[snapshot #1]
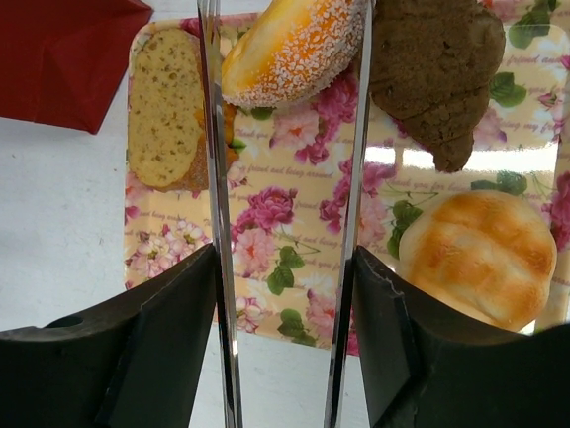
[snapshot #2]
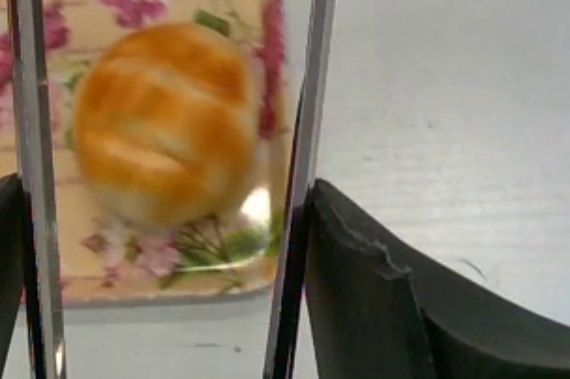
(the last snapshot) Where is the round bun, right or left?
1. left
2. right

1. left

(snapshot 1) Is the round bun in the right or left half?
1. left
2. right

2. right

